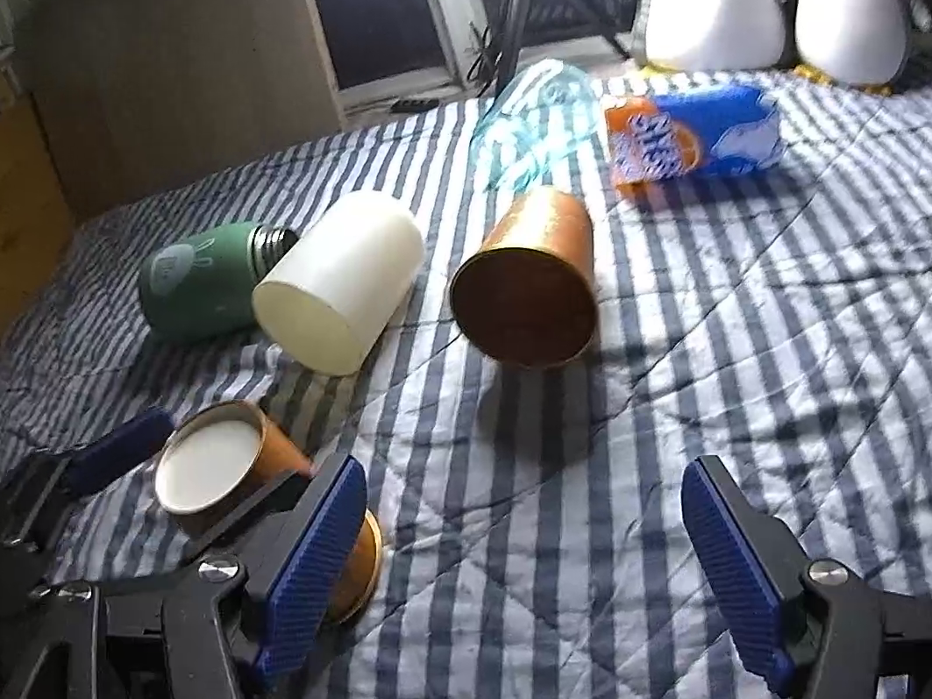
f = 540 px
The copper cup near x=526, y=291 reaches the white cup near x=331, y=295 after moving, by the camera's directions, 10.5 centimeters to the left, 0.1 centimeters down and 0.4 centimeters back.
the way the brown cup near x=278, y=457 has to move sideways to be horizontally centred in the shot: right.
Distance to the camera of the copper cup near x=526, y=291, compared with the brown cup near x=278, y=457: farther.
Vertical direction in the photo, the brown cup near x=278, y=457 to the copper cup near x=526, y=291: up.
